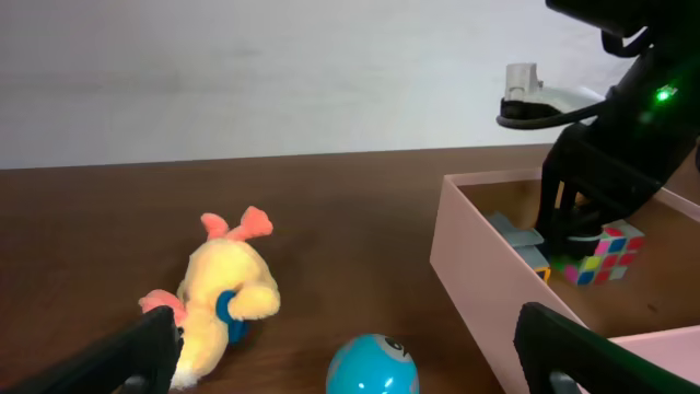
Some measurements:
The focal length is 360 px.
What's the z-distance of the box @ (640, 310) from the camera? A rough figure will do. 326mm, roughly.
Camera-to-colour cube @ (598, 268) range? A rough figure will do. Maybe 346mm.
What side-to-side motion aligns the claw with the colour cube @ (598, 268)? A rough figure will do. 243mm to the right.
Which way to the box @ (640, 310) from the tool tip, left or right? From what I can see, right.
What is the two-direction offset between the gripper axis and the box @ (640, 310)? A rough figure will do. It's 268mm to the right and 165mm down.
